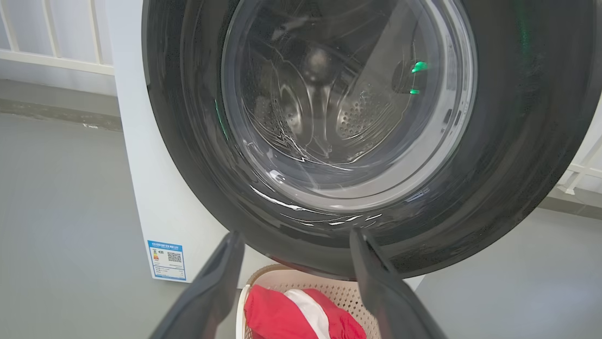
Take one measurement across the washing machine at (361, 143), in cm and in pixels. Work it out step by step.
Physical size ≈ 54.1 cm
Edges: (125, 143), (580, 143)
Size in the image = 580 − 125 = 455 px
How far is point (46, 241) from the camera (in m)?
0.58
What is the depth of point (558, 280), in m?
0.81
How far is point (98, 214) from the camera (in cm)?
68.0
